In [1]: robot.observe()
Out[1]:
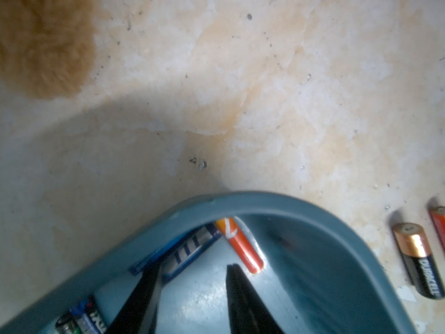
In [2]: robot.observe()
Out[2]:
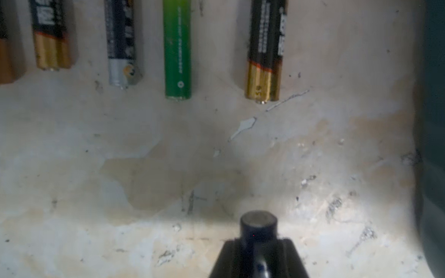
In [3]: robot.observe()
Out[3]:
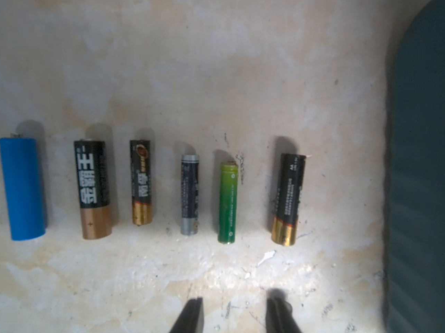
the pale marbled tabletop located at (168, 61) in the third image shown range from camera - 5in
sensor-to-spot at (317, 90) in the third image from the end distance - 5in
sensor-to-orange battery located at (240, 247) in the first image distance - 4in
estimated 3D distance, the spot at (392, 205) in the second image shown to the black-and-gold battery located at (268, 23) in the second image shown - 4in
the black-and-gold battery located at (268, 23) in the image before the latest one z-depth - 3in
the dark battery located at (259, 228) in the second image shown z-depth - 3in
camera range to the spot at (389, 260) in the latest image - 5in
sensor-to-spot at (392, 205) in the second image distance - 4in
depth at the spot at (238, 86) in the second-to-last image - 4in
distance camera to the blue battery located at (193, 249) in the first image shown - 4in
